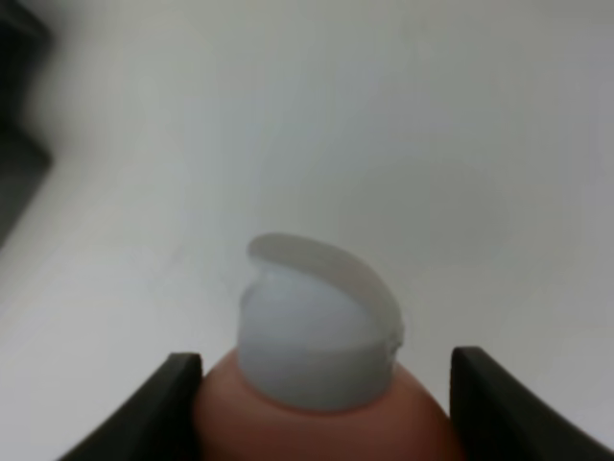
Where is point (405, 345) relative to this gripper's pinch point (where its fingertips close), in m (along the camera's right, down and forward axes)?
(0.033, 0.013, 0.099)

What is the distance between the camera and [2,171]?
0.206 metres

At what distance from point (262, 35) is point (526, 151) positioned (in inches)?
3.82

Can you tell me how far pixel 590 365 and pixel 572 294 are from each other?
0.093ft

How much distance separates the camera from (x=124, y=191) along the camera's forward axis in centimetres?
21.4

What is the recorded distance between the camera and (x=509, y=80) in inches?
7.66

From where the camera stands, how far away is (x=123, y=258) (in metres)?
0.220

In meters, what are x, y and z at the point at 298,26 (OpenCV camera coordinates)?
(-0.004, -0.068, 0.195)

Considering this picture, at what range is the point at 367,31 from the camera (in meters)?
0.194

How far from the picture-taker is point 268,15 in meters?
0.196

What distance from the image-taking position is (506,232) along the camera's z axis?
206 mm

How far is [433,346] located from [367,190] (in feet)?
0.208

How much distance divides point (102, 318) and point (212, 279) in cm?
4.6

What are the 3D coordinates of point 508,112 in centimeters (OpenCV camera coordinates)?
(6.7, -4.0, 19.7)

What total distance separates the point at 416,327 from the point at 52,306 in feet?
0.456

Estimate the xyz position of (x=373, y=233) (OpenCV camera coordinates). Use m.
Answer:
(0.023, 0.001, 0.210)

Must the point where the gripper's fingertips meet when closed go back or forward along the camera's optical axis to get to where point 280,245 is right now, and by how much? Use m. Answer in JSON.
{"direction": "forward", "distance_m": 0.095}

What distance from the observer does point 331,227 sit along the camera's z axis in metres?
0.211

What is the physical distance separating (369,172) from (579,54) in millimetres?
77

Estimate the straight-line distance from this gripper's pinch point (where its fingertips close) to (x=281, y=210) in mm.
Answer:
99

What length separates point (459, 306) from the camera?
0.700ft

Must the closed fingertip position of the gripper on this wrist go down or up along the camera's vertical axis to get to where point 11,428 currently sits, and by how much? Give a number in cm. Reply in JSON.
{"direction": "down", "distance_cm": 5.0}
